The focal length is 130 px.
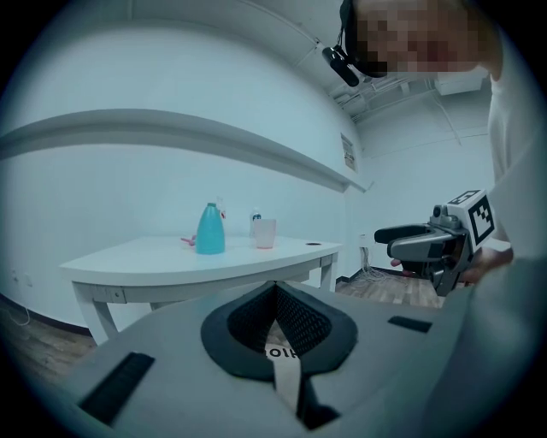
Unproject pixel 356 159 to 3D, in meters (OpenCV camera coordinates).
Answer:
(1.405, -1.013, 1.871)

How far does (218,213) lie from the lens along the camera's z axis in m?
0.353

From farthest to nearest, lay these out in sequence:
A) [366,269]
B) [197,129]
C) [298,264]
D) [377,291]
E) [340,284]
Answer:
[366,269]
[340,284]
[377,291]
[197,129]
[298,264]

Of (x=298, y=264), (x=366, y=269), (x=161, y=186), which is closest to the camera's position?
(x=298, y=264)

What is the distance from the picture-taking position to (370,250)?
1.956 m

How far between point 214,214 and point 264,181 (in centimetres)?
75.5

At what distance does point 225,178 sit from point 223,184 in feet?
0.152

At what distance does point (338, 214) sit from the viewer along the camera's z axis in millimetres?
1675

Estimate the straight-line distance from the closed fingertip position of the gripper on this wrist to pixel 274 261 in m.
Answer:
0.188

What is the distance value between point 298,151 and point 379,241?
1.066 meters

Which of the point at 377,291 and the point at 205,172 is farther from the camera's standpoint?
the point at 377,291

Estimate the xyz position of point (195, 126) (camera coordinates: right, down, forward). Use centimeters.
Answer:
(-52.0, -61.2, 66.5)

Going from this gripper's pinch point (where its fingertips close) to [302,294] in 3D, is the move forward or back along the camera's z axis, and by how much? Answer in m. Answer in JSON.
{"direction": "back", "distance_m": 0.034}

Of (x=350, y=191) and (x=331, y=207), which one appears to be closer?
(x=331, y=207)

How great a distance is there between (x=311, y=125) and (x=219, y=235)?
148.3cm

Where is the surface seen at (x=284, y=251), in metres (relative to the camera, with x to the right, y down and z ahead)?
(0.031, 0.100, 0.394)

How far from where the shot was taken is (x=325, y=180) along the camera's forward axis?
151.5 centimetres

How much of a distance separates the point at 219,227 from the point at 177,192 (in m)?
0.585

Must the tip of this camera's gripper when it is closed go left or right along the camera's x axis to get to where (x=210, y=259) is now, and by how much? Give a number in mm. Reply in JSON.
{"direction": "left", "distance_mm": 155}

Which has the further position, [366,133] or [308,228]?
[366,133]

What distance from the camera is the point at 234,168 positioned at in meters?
0.891

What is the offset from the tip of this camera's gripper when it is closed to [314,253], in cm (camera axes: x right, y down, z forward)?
(11.3, 5.2, 26.6)

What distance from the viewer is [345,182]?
5.692 feet

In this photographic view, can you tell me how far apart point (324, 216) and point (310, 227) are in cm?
27.8

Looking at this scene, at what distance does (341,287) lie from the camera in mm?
1543

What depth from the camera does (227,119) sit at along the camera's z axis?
2.304 feet

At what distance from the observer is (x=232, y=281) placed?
0.814 feet
